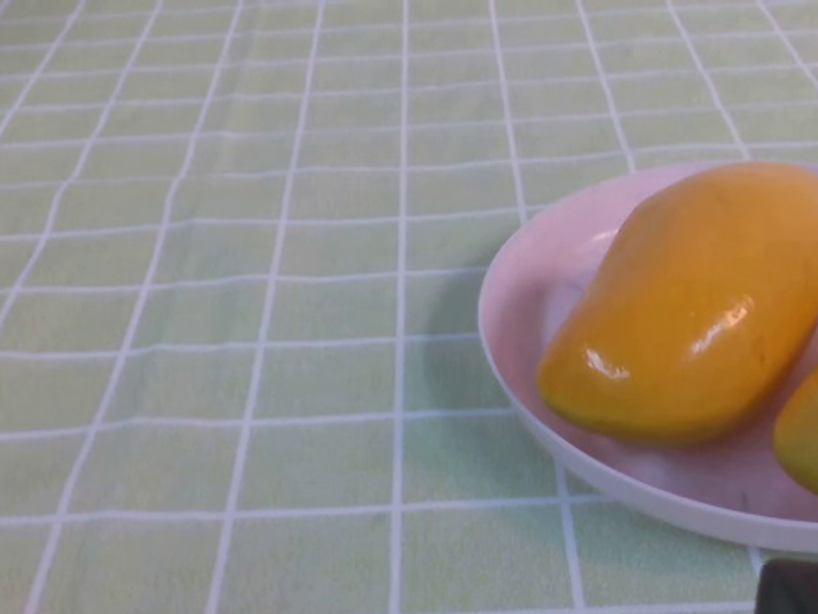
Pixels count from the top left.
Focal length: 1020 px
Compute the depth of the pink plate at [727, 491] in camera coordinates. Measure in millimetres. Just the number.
291
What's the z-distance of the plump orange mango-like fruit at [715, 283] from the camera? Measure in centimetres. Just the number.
28.0
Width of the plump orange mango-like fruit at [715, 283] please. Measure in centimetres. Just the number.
6.4
